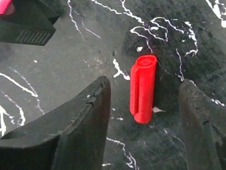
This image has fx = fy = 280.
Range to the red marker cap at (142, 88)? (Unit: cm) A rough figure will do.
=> 16 cm
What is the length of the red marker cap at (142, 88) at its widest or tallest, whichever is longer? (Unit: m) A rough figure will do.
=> 0.04 m
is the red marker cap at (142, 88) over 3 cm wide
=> No
